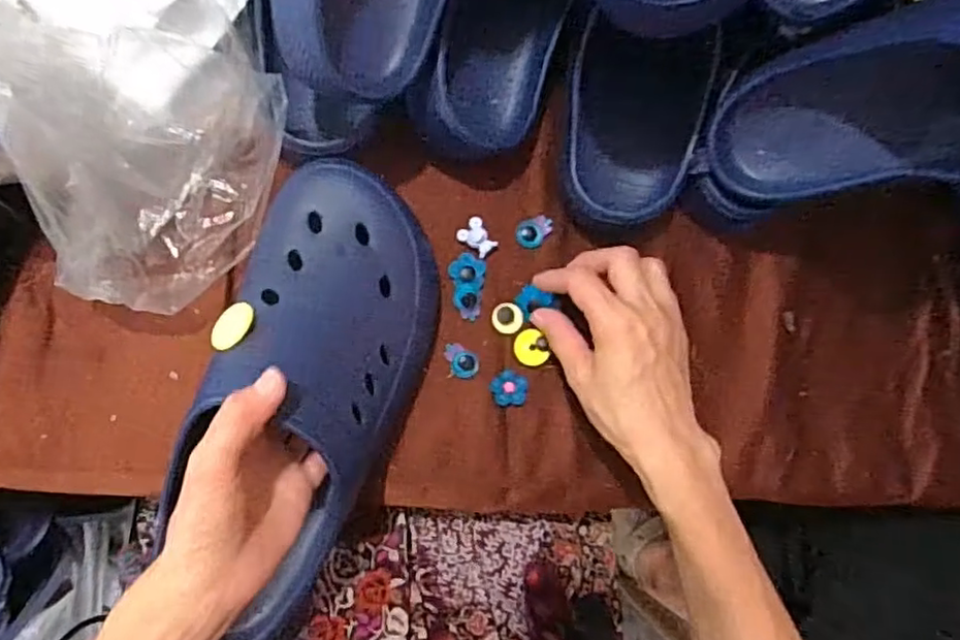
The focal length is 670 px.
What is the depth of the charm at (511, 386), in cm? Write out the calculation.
Edges: (489, 388), (528, 388)
True size ≈ 2.7 cm
Apparent size = 528 - 489 = 39 px
Distance from the camera = focal length * true size / apparent size = 670 * 2.7 / 39 = 46.4 cm
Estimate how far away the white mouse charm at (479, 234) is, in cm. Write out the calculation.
Edges: (468, 219), (496, 247)
True size ≈ 2.7 cm
Apparent size = sqrt((496 - 468)^2 + (247 - 219)^2) = 40 px
Distance from the camera = focal length * true size / apparent size = 670 * 2.7 / 40 = 45.2 cm
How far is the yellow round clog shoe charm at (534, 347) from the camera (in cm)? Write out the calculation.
Edges: (531, 327), (531, 367)
True size ≈ 2.7 cm
Apparent size = 367 - 327 = 40 px
Distance from the camera = focal length * true size / apparent size = 670 * 2.7 / 40 = 45.2 cm
